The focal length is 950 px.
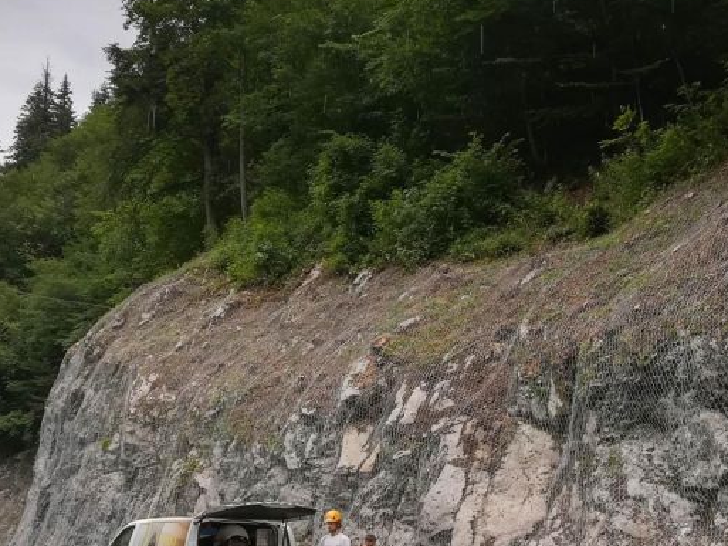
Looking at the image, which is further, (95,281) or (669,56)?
(95,281)

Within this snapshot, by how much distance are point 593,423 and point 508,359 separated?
242cm

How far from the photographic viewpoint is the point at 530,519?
1202cm

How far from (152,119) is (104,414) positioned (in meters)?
10.8

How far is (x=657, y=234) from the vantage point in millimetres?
15094

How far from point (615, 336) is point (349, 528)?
17.2 feet

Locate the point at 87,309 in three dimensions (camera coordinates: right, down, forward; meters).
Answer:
(-12.17, 1.65, 41.64)

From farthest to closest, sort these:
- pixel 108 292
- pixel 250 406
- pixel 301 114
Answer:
pixel 108 292 > pixel 301 114 > pixel 250 406

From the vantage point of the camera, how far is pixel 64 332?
4222 cm

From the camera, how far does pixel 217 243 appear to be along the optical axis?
101 ft

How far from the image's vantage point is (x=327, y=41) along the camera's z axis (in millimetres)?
25299

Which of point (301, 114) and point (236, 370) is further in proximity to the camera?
point (301, 114)

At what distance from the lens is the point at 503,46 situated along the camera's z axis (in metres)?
20.5

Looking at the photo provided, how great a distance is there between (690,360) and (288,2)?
70.3 feet

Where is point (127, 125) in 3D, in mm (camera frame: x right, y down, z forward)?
(-8137, -5020, 32973)

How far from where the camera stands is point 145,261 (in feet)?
119

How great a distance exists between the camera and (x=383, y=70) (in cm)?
2242

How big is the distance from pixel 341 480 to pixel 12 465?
33601 mm

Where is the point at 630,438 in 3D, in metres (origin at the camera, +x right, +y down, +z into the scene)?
(3.19, 1.99, 11.25)

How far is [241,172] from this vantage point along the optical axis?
30543mm

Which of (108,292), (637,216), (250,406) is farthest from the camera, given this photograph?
(108,292)

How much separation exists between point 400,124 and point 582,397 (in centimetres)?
1344
